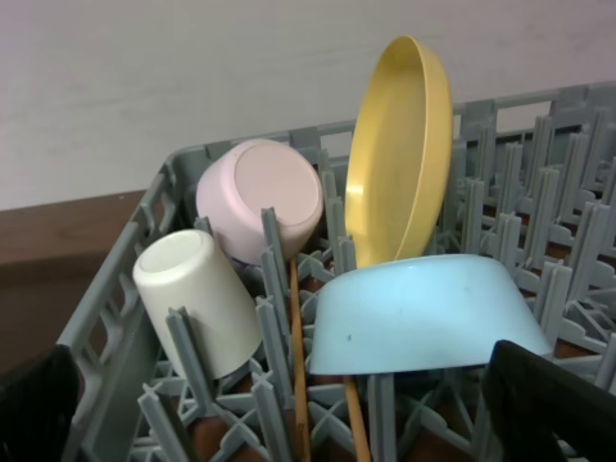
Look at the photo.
> Please tell me how far I should go up or down in the gripper frame to center on the chopstick at [300, 398]. (in inches) Tell me briefly.
5.1 inches down.
> Operator question: is the cup at [184, 276] on the right of the gripper? (yes/no)
no
> Depth estimate for the cup at [184, 276], please. (in inches) Answer in a sentence.
That's 9.9 inches.
> I want to know how far the chopstick at [300, 398] is from the camera. (in inches) Tell me briefly.
10.1 inches or so.
> How far left or right of the fingertips is the chopstick at [300, 398]? (in inches) Answer in a sentence.
My estimate is 0.6 inches to the right.
